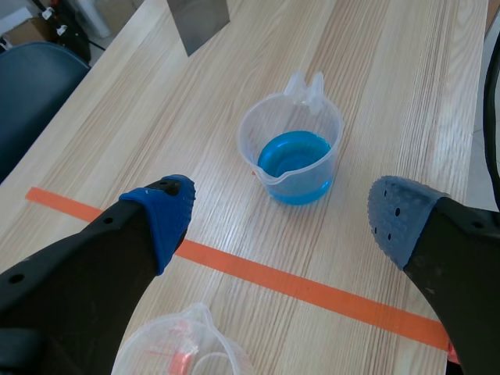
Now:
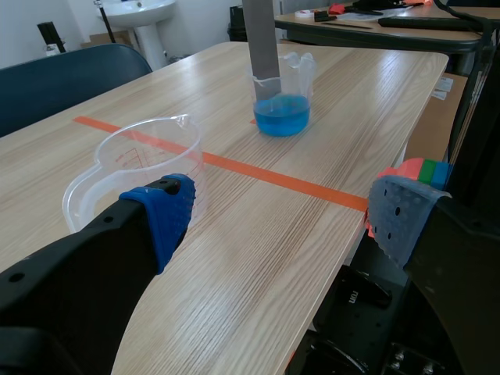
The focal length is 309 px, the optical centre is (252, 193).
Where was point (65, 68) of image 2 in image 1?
out of view
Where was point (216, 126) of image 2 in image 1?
[212, 187]
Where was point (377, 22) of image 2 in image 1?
out of view
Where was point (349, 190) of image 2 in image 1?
[417, 308]
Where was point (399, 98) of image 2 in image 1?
[440, 85]
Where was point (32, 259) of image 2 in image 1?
on the gripper
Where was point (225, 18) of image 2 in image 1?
out of view
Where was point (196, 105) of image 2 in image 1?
[172, 141]
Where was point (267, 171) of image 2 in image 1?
[304, 281]
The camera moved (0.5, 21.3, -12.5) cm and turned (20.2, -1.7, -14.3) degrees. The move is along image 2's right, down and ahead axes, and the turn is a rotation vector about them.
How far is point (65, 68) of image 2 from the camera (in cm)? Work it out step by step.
Same point in image 1: out of view, so can't triangulate
Depth by eye ≈ 67.8 cm
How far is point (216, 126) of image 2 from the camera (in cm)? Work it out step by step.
Same point in image 1: (212, 187)
Lens distortion: small
Corrected for the turn = (212, 187) rotated by (-20.2, 1.7, 14.3) degrees = (208, 289)
Shift in y = 289 - 126 = 163 px
Pixels from centre = 289 - 193 = 96 px
Depth = (focal length × move down - pixels from centre × move ahead) / shift = (309 × 21.3 - 96 × (-12.5)) / 163 = (6581.7 - (-1200)) / 163 = 7781.7 / 163 = 47.7 cm
